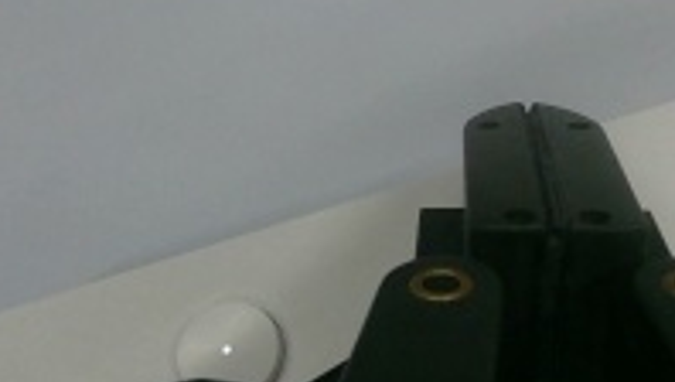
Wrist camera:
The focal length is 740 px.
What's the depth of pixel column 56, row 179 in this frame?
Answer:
It's roughly 6.3 in from the lens.
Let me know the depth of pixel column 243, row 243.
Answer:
Depth: 4.4 in.
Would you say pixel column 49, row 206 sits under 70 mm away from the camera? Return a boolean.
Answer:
False
